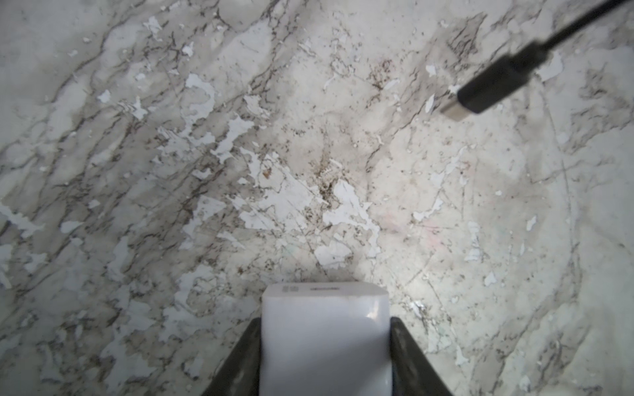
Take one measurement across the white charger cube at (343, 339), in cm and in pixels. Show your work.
True size ≈ 4.6 cm
Endpoints: (261, 339), (389, 339)
Apparent size = 389 − 261 = 128 px
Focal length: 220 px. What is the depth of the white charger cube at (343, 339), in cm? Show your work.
Distance from the camera = focal length × true size / apparent size = 220 × 4.6 / 128 = 7.9 cm
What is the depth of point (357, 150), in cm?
12.3
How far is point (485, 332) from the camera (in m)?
0.113
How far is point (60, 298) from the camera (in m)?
0.099
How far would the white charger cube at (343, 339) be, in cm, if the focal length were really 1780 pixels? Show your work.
Distance from the camera = focal length × true size / apparent size = 1780 × 4.6 / 128 = 64.0 cm
